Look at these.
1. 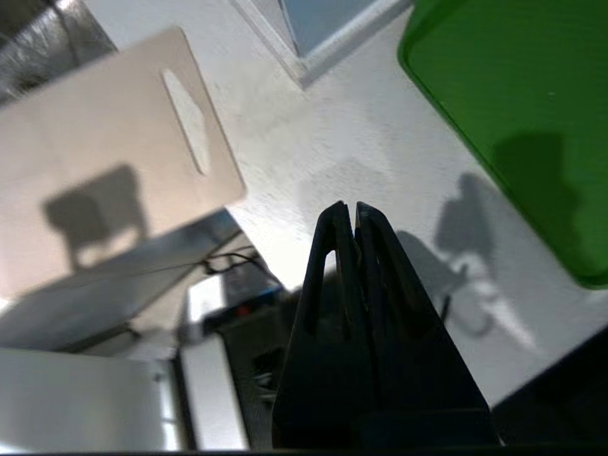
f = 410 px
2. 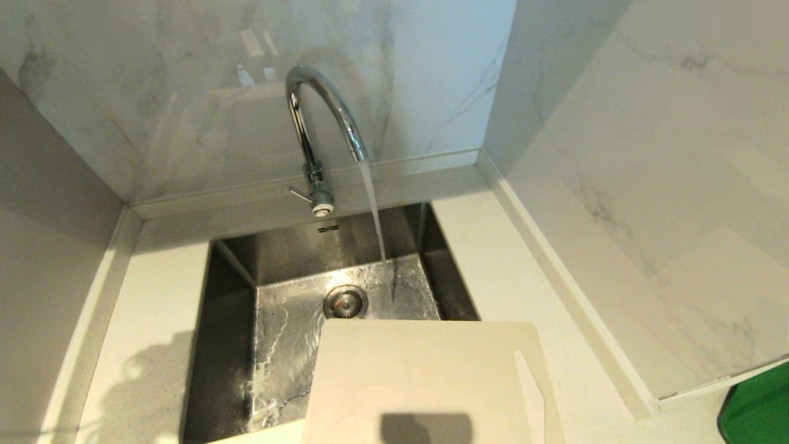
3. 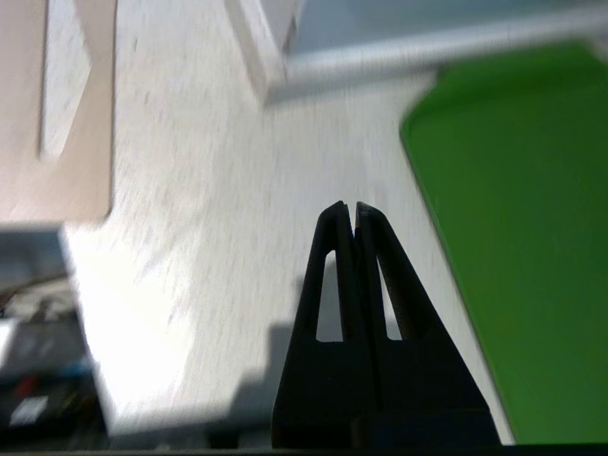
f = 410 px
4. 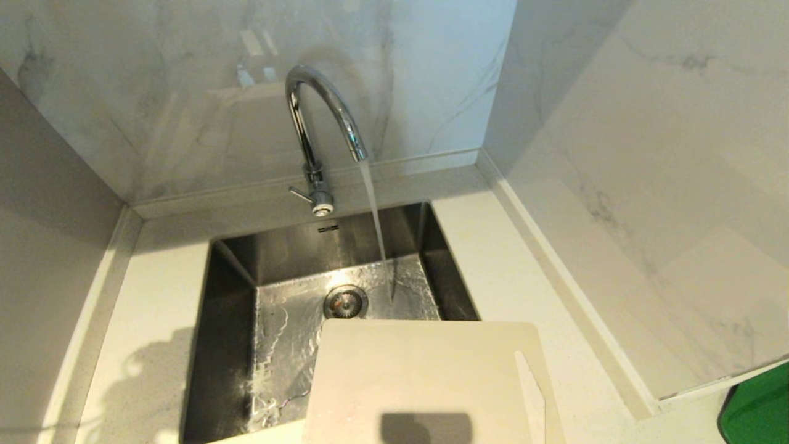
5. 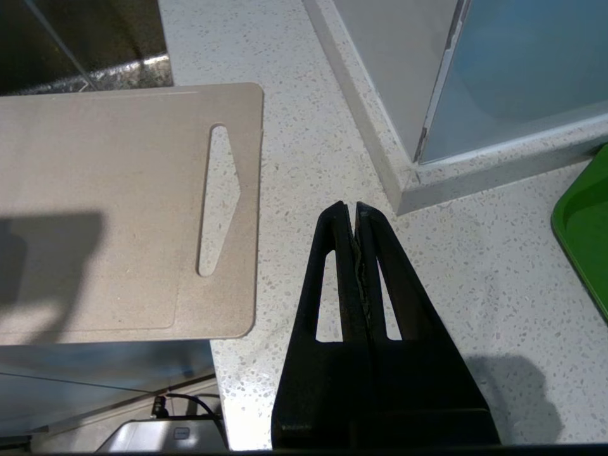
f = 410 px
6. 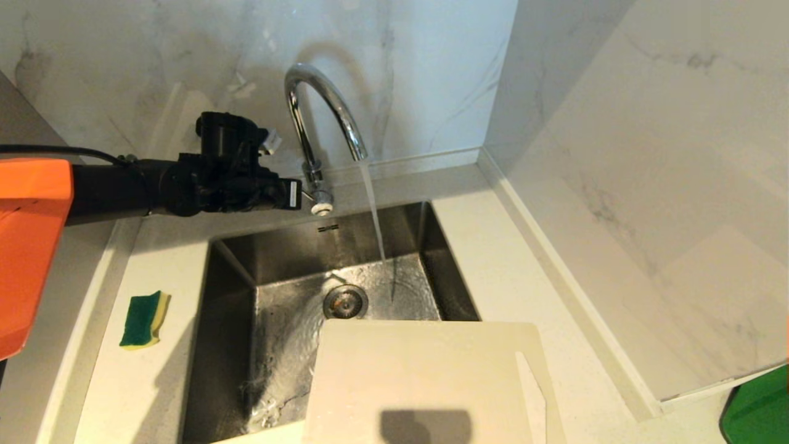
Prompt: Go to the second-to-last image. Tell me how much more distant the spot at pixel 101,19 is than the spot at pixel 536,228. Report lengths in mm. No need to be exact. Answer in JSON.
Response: {"result_mm": 365}

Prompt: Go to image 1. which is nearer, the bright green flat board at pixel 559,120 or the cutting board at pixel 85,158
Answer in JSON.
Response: {"result": "bright green flat board"}

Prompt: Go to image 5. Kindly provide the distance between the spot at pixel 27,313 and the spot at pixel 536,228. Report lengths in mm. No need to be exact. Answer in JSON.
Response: {"result_mm": 434}

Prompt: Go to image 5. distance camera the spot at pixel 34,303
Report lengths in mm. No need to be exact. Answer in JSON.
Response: {"result_mm": 346}

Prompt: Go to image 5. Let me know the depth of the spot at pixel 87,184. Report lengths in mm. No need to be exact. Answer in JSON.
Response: {"result_mm": 394}

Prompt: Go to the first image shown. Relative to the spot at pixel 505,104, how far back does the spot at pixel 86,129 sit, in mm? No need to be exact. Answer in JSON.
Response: {"result_mm": 88}

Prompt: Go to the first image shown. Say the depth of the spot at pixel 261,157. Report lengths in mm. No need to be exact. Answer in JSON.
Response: {"result_mm": 539}

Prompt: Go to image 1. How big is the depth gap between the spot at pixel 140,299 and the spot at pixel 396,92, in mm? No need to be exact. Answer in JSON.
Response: {"result_mm": 590}

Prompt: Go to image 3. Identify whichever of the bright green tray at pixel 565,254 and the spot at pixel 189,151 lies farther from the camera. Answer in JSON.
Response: {"result": "bright green tray at pixel 565,254"}

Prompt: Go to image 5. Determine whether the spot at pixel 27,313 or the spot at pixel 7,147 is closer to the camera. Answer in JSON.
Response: {"result": "spot at pixel 27,313"}

